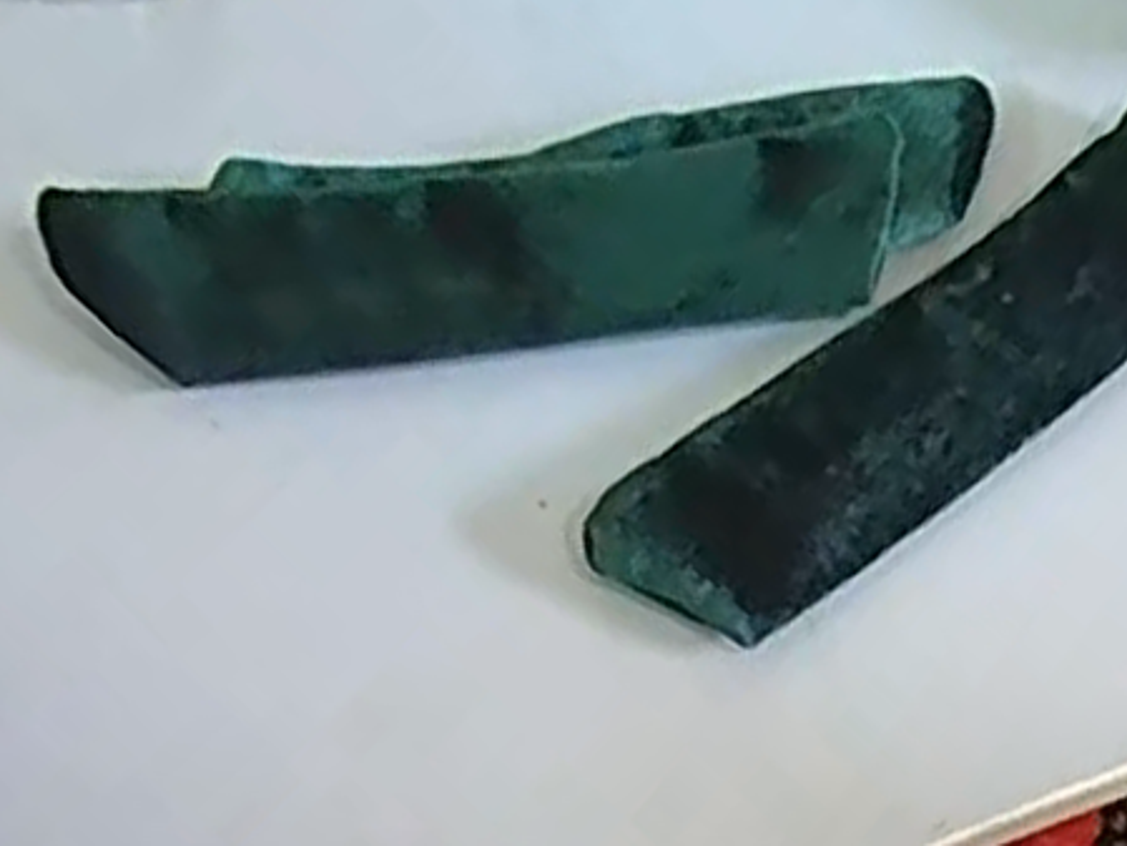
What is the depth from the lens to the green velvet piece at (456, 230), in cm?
37.6
